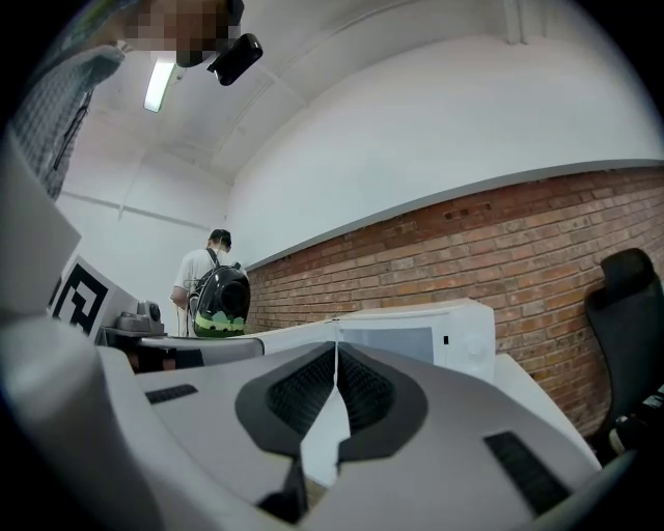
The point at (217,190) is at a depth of 81.6 inches.
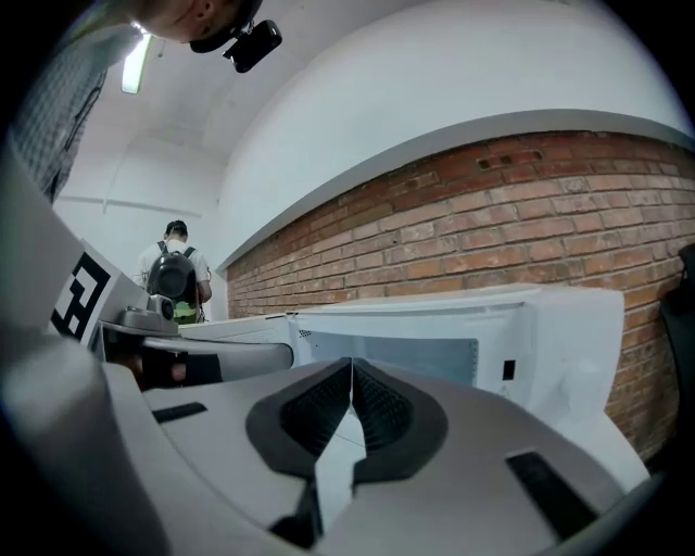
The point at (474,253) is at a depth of 15.3 inches.
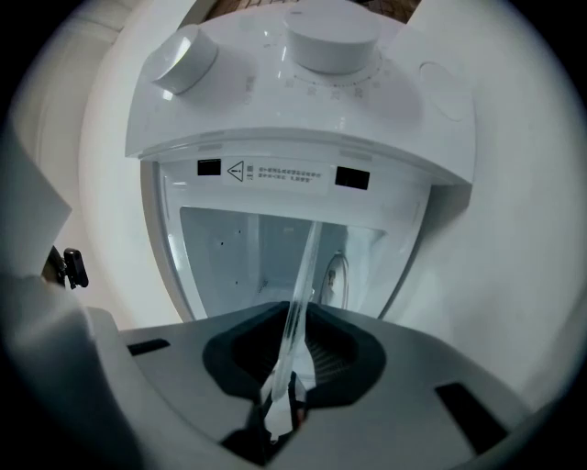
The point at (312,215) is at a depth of 4.0 inches.
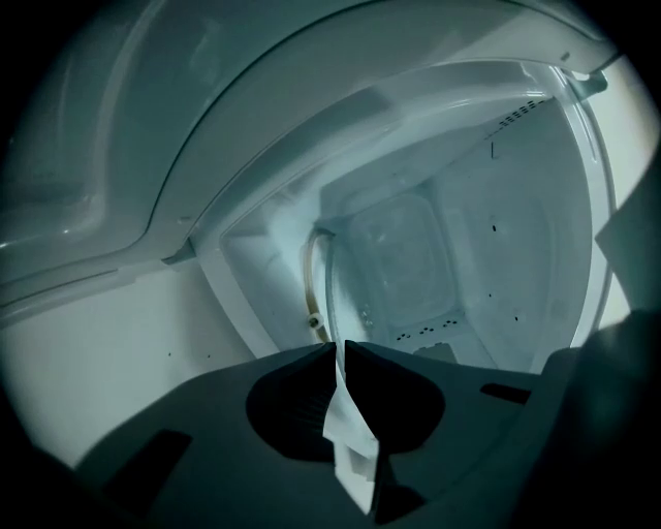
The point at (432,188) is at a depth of 8.3 inches.
